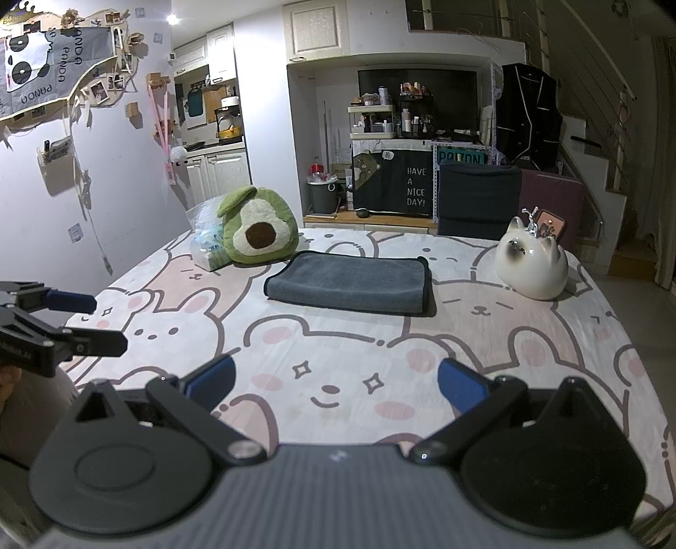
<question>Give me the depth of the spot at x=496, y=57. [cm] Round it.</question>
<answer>142 cm from the camera.</answer>
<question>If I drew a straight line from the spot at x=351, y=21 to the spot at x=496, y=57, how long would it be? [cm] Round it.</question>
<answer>About 98 cm, straight-line.</answer>
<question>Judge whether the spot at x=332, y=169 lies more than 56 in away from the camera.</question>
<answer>yes</answer>
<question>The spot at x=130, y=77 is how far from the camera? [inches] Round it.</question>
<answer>It's roughly 33 in from the lens.</answer>
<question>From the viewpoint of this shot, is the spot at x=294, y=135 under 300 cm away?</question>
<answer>yes</answer>
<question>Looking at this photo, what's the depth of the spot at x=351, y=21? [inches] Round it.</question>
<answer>It's roughly 61 in from the lens.</answer>
